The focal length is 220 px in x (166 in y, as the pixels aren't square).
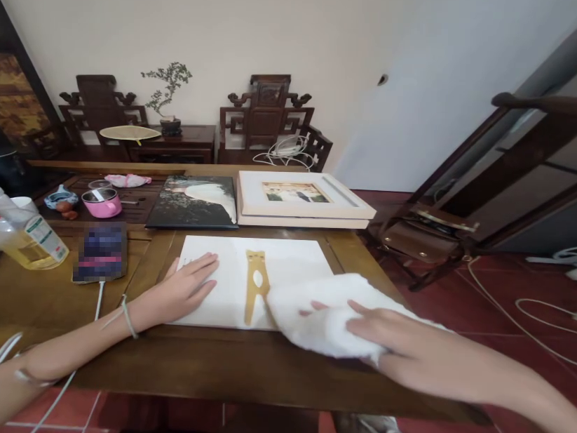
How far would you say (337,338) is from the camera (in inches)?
9.03

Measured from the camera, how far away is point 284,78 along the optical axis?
1262mm

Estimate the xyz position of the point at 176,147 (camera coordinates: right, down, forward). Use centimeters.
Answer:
(-58.2, -50.2, 108.9)

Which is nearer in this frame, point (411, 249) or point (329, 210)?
point (329, 210)

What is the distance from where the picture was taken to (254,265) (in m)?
0.382

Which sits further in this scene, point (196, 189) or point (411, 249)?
point (411, 249)

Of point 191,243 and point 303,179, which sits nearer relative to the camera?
point 191,243

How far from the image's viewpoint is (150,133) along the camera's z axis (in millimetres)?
1043

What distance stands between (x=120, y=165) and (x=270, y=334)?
1059mm

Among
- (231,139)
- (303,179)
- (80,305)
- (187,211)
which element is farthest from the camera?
(231,139)

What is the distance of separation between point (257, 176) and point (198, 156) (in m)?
0.645

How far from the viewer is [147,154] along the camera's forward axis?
1068 mm

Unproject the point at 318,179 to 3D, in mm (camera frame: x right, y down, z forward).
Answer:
(76, -136, 676)

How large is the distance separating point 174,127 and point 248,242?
1063mm

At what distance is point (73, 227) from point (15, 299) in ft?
0.643

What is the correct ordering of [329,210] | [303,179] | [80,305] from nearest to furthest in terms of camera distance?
1. [80,305]
2. [329,210]
3. [303,179]

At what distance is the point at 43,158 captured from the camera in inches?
36.29

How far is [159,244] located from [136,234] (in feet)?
0.262

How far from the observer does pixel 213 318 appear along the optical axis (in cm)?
28.8

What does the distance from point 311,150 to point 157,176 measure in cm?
95.2

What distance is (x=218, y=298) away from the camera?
0.314 meters

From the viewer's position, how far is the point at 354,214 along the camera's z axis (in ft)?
1.720

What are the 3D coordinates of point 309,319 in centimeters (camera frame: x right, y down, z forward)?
(2.1, 14.8, 26.8)
